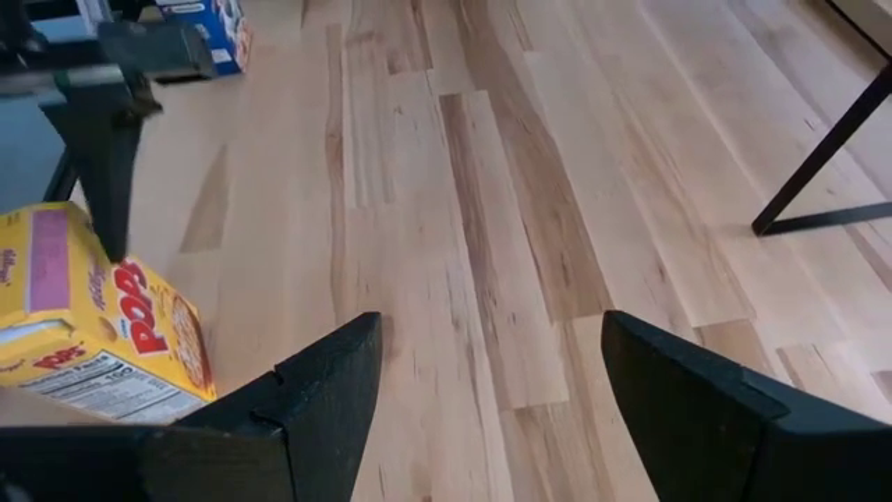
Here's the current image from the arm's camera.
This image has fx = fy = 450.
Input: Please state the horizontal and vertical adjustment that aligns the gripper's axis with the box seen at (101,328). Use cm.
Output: left: 17, then down: 5
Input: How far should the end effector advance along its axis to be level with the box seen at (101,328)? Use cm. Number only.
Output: 8
